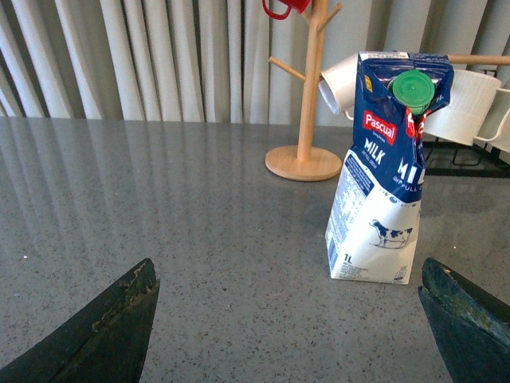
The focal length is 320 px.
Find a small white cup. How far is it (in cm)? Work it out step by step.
Position in the image: (337, 85)
Edges: (335, 114), (338, 62)
Size in the image = √((338 - 335)² + (114 - 62)²) = 52 px
Physical size ≈ 7.4 cm
Depth = focal length · physical size / size in the image = 320 · 7.4 / 52 = 45.5 cm
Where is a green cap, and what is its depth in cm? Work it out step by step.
Position in the image: (413, 89)
Edges: (399, 75), (429, 102)
Size in the image = √((429 - 399)² + (102 - 75)²) = 40 px
Physical size ≈ 3.0 cm
Depth = focal length · physical size / size in the image = 320 · 3.0 / 40 = 24.0 cm
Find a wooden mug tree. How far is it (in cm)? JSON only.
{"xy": [301, 161], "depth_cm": 52.6}
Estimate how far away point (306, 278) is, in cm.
31.1
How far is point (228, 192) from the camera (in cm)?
45.6
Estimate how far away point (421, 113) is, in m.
0.224
